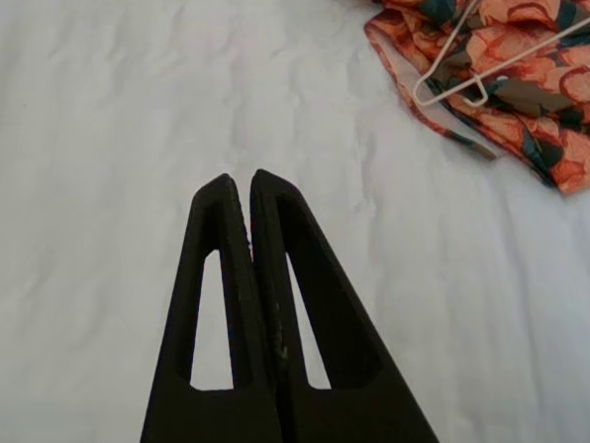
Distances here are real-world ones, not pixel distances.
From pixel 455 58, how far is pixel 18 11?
49.2 cm

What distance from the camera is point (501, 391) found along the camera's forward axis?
0.560 meters

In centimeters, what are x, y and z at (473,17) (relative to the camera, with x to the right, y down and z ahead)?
(17.8, -20.8, 69.1)

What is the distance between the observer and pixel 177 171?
2.048 feet

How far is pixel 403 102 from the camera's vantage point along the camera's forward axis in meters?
0.684

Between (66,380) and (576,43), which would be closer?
(66,380)

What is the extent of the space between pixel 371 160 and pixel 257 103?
0.130m

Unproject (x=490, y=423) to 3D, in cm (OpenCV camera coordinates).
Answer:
(15.5, 16.4, 54.9)

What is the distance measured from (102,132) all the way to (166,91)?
0.272ft

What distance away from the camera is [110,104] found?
0.660 meters

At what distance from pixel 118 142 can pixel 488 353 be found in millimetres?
396

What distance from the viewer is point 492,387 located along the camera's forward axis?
561mm

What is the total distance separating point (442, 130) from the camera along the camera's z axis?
2.188ft

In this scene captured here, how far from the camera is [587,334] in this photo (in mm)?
589

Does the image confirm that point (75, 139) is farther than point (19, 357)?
Yes

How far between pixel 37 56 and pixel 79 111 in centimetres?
9.7

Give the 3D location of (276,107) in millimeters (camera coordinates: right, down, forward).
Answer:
(-21, -118, 669)

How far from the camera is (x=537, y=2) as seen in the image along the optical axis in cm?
68.7

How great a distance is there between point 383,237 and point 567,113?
0.731ft

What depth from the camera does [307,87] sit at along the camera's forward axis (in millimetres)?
686
